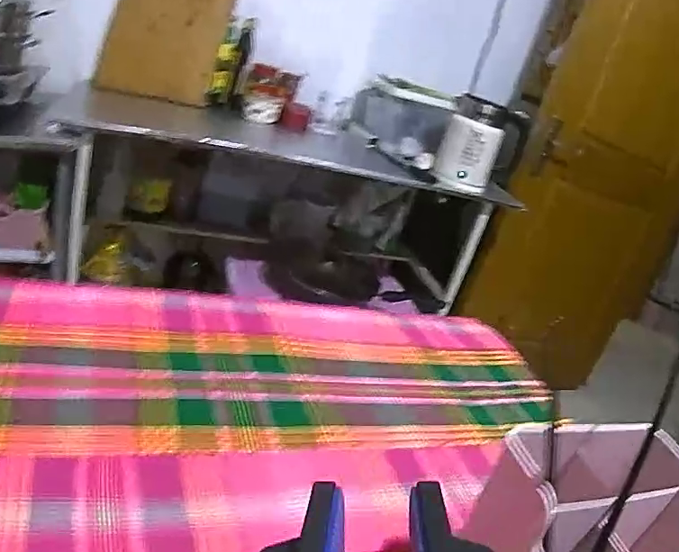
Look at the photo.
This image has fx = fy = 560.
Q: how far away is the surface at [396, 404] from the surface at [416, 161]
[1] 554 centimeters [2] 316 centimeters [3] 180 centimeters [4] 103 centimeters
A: [4] 103 centimeters
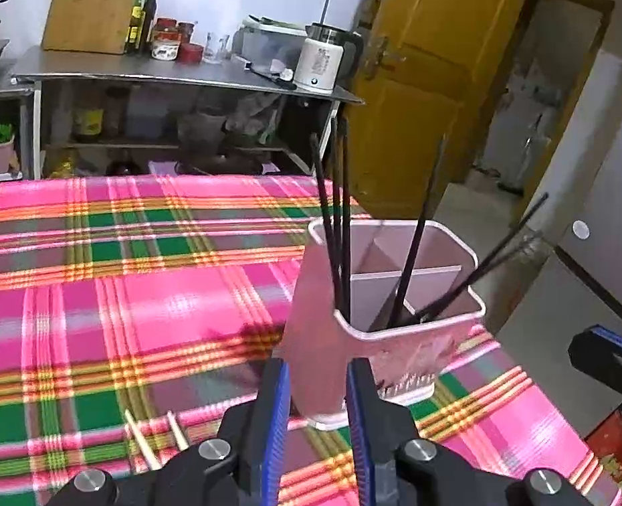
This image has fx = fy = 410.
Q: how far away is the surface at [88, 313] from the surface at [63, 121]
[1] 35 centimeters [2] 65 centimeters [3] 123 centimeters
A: [3] 123 centimeters
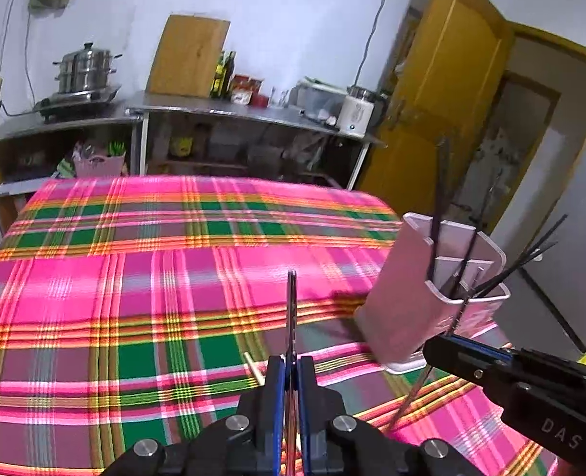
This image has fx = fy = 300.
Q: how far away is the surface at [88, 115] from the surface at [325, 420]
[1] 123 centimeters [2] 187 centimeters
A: [1] 123 centimeters
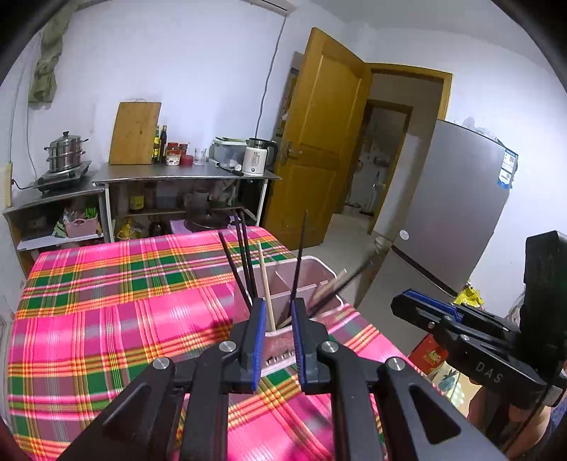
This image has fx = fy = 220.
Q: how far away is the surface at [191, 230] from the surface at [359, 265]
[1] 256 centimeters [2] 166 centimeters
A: [2] 166 centimeters
